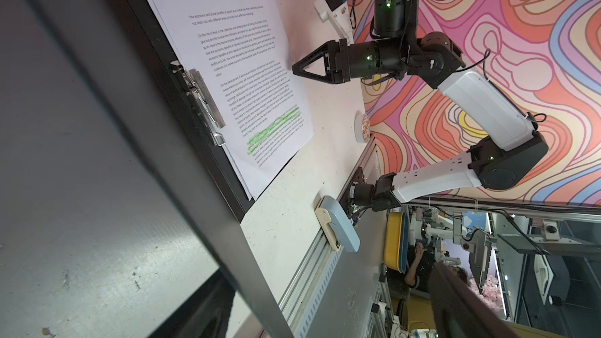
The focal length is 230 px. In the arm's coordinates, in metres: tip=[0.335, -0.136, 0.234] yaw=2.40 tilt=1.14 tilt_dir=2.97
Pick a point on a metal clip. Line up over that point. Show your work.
Metal clip: at (202, 105)
Going straight down, the gripper lands at: (101, 220)
Offset right in the picture ≈ 0.086 m
Offset up in the picture ≈ 0.112 m
Picture right, in the arm's axes = (cos(yaw), sin(yaw)) = (cos(2.40), sin(2.40)) = (-0.737, 0.675)
Picture up, in the arm's axes = (-sin(yaw), cos(yaw)) = (-0.675, -0.737)
Move = offset right · picture right + offset up · picture up = 0.086 · (-0.737, 0.675) + 0.112 · (-0.675, -0.737) = (-0.139, -0.024) m
New position = tip + move = (0.335, -0.136) + (-0.139, -0.024) = (0.196, -0.160) m
Length of the move = √((-0.139)² + (-0.024)²) = 0.141 m
Already lined up (within 0.02 m)? 0.141 ≥ 0.02, so no
